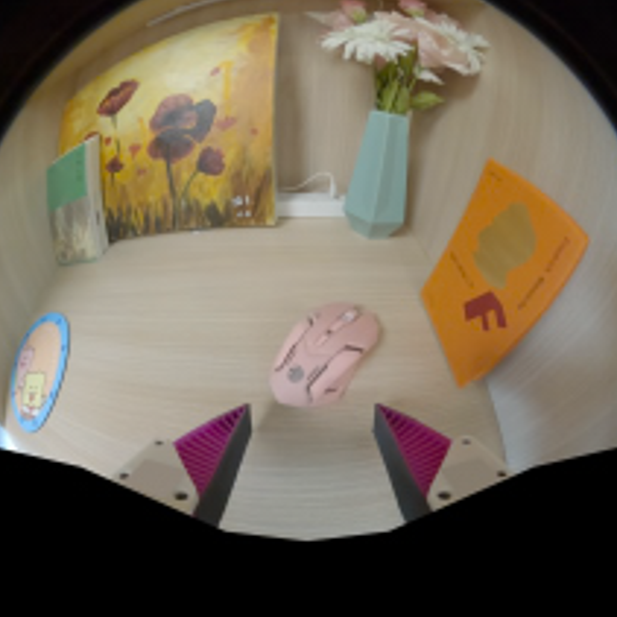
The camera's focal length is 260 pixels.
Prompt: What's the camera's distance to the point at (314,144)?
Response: 0.381 m

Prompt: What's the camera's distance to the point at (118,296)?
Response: 0.284 m

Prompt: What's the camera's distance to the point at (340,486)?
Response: 0.160 m

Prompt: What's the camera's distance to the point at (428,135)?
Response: 0.293 m

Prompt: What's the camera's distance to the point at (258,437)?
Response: 0.186 m

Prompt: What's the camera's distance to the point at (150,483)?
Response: 0.061 m

